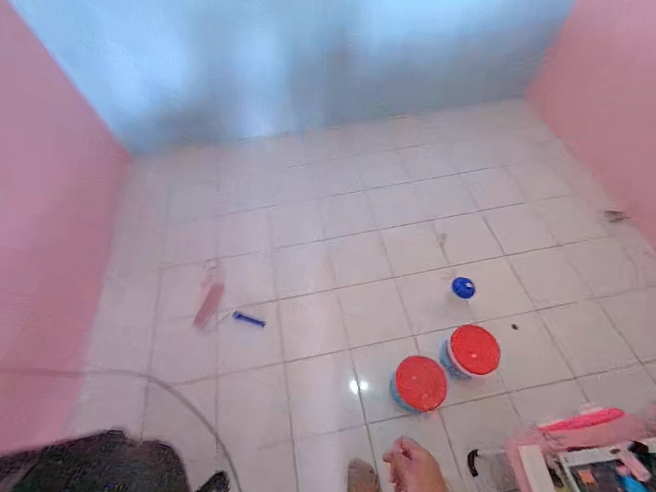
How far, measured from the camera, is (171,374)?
4.625ft

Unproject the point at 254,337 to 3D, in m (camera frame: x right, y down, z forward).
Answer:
(-0.387, 0.479, 1.588)

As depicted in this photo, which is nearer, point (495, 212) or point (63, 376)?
point (63, 376)

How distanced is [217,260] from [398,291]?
38.81 inches

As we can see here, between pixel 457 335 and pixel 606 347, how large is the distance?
69.3 cm

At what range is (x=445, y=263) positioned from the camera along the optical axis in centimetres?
178.3

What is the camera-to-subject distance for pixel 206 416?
1.394 m

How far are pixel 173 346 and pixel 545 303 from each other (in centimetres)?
183.0

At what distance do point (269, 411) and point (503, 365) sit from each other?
1.163 m

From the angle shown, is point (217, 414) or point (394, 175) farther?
point (394, 175)

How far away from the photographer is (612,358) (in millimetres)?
1324

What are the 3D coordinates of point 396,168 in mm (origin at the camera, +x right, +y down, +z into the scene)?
(411, -470, 1826)

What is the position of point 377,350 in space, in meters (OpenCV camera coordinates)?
(0.246, 0.516, 1.493)

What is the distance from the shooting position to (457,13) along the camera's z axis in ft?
2.002

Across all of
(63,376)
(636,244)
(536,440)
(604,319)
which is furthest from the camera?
(636,244)

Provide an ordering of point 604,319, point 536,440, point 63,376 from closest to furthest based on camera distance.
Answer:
point 63,376
point 536,440
point 604,319

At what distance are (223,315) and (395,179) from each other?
1.239m

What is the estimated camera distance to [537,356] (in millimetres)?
1432

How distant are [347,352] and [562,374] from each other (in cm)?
97.6

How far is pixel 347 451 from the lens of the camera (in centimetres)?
129.9

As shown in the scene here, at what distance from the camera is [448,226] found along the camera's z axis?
70.29 inches

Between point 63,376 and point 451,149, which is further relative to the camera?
point 451,149

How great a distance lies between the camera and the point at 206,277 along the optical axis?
1.636m
